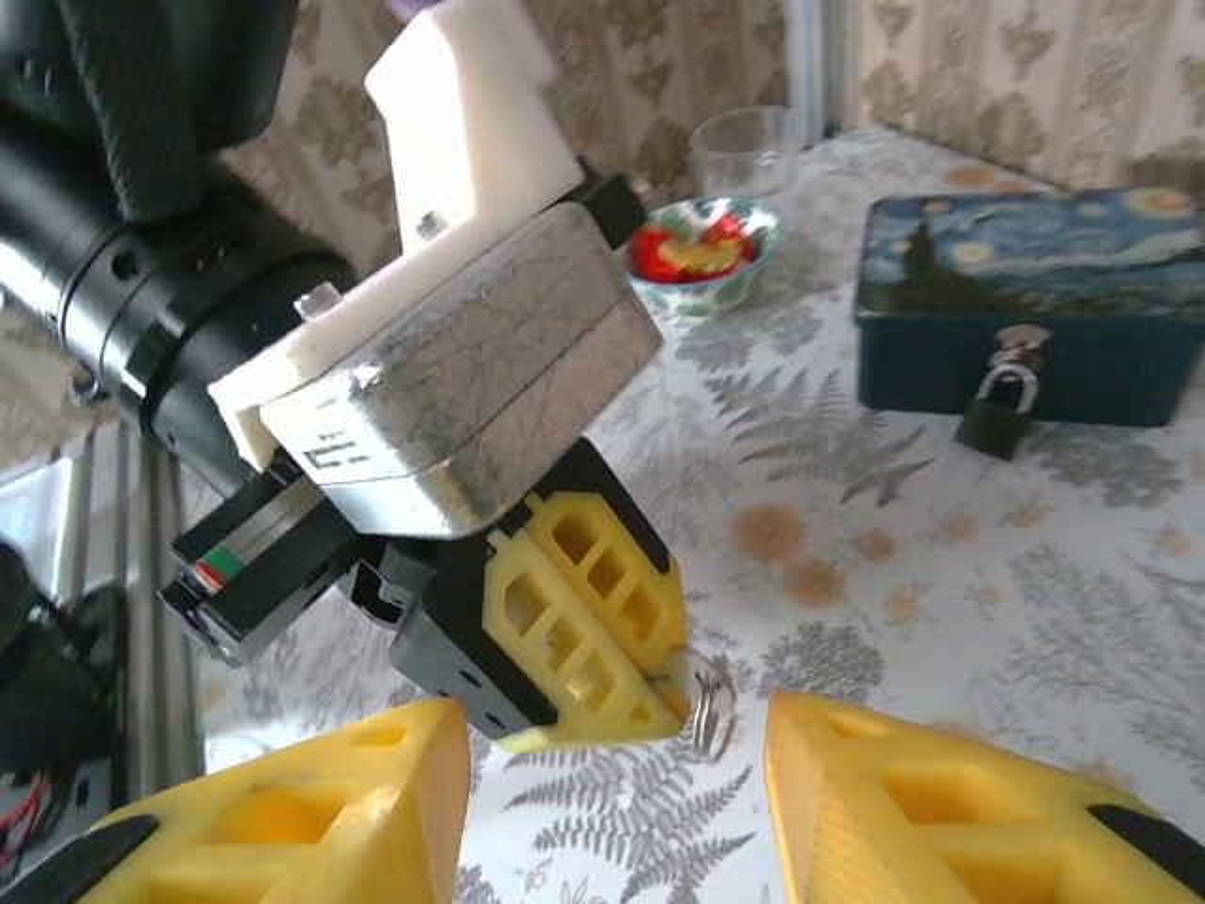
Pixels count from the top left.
- A person stands in front of the camera, facing it. Which of their hands, right or left, is nearer to the padlock?
- Left
- The padlock should sit in the middle of the final image. Trimming is not allowed, only adding canvas: which side, right or left?
- Right
- Which direction, right or left, would a camera pan that heads away from the closed box @ [1091, 311]?
- Left
